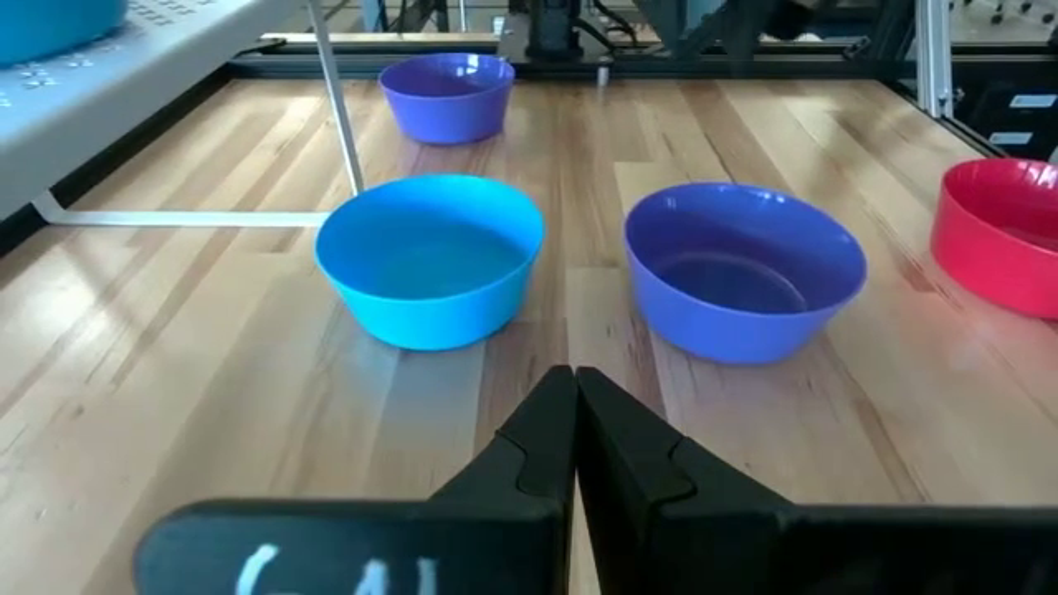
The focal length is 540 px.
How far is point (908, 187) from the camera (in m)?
0.415
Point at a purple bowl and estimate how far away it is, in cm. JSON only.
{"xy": [748, 263], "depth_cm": 33.3}
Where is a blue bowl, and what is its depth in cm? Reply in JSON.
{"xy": [427, 245], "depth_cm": 34.4}
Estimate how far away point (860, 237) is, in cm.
36.4
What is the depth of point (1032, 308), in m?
0.294
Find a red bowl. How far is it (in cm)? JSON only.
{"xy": [997, 209], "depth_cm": 34.9}
